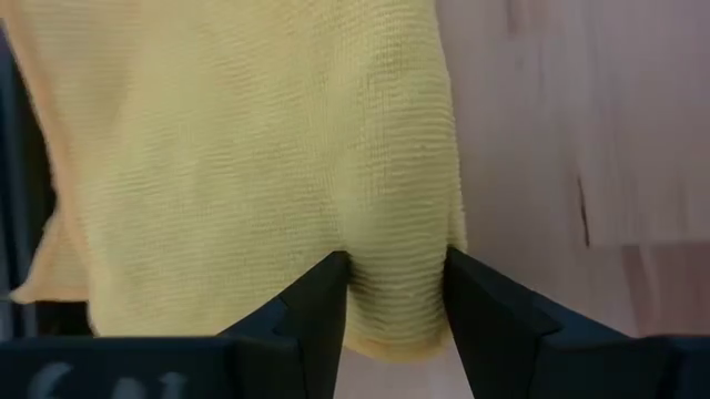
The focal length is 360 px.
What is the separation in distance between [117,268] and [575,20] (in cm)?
16.3

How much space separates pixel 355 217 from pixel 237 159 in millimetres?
45

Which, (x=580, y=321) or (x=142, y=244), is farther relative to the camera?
(x=142, y=244)

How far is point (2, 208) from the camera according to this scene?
0.444ft

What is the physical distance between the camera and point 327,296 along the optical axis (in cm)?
7.6

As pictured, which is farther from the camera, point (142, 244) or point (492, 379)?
point (142, 244)

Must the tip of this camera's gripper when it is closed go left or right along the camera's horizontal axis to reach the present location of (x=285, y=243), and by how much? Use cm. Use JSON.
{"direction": "left", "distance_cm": 3.3}

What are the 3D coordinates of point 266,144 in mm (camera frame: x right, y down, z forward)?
(-29, -19, 114)

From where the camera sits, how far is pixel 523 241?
0.332 ft

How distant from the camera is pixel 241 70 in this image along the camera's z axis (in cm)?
11.6

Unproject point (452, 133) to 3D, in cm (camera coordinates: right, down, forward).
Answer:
(2.6, -1.9, 9.8)

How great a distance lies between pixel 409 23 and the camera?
95 millimetres

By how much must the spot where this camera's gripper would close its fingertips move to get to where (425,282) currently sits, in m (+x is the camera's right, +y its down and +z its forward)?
(0.008, 0.002, -0.012)

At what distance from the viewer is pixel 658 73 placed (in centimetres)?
9.1

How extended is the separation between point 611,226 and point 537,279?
0.94 inches

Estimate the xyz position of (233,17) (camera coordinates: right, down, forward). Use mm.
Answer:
(-41, -61, 117)

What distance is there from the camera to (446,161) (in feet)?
0.320

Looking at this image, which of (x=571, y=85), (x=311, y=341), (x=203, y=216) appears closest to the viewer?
(x=311, y=341)

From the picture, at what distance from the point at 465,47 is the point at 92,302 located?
154mm

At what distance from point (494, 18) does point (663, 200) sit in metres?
0.066

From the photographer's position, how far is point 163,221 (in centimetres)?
12.2

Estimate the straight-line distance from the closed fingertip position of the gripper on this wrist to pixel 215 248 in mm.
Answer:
58

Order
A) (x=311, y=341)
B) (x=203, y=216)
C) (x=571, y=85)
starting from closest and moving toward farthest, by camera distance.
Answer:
(x=311, y=341)
(x=571, y=85)
(x=203, y=216)

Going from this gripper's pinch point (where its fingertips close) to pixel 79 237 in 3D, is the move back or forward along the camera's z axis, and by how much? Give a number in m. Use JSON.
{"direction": "forward", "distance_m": 0.021}

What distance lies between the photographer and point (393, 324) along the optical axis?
0.099 meters

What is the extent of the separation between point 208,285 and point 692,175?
0.142m
